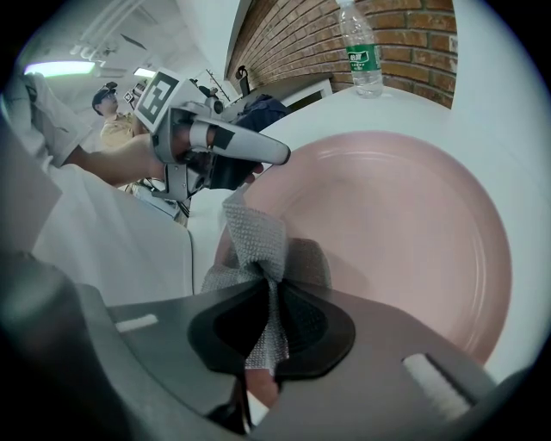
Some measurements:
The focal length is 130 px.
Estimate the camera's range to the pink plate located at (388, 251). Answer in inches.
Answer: It's 3.4 inches away.
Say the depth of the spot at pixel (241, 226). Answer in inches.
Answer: Depth: 3.4 inches.
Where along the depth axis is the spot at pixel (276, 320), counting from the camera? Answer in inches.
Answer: 3.8 inches from the camera.
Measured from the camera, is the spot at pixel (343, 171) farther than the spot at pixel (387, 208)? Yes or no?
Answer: Yes.
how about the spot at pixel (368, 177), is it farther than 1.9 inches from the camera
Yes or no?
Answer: Yes.
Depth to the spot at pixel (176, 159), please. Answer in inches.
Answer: It's roughly 4.5 inches from the lens.
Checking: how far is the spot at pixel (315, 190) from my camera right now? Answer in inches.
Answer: I'd say 5.5 inches.
